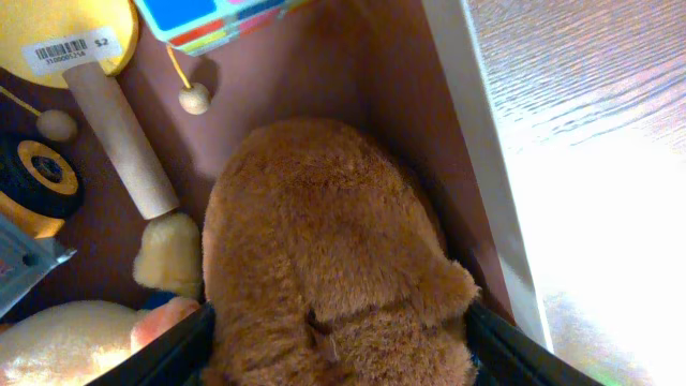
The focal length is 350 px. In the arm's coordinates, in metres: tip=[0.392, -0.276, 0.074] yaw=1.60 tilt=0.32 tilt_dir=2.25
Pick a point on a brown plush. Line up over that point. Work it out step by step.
Brown plush: at (339, 293)
Going straight down, the gripper lands at: (340, 317)
Offset right in the image ≈ -0.004 m
Offset up in the image ≈ 0.016 m
Image right, in the arm's axes = (cos(yaw), sin(yaw)) = (cos(1.60), sin(1.60)) = (-0.029, 1.000)
Image up, in the arm's axes = (-sin(yaw), cos(yaw)) = (-1.000, -0.029)
Move = offset right · image right + offset up · image up = -0.004 · (-0.029, 1.000) + 0.016 · (-1.000, -0.029) = (-0.016, -0.004) m
Target = tip + move = (0.392, -0.276) + (-0.016, -0.004) = (0.376, -0.280) m
Length of the move = √((-0.016)² + (-0.004)²) = 0.016 m
Already lined up (within 0.02 m)? 0.016 < 0.02, so yes
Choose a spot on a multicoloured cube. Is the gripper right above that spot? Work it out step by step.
Multicoloured cube: at (196, 25)
Going straight down, the gripper lands at: (340, 317)
Offset right in the image ≈ -0.033 m
Offset up in the image ≈ 0.076 m
Image right, in the arm's axes = (cos(yaw), sin(yaw)) = (cos(1.60), sin(1.60)) = (-0.029, 1.000)
Image up, in the arm's axes = (-sin(yaw), cos(yaw)) = (-1.000, -0.029)
Move = offset right · image right + offset up · image up = -0.033 · (-0.029, 1.000) + 0.076 · (-1.000, -0.029) = (-0.075, -0.035) m
Target = tip + move = (0.392, -0.276) + (-0.075, -0.035) = (0.317, -0.311) m
Length of the move = √((-0.075)² + (-0.035)²) = 0.083 m
Lined up (within 0.02 m)? 0.083 ≥ 0.02, so no
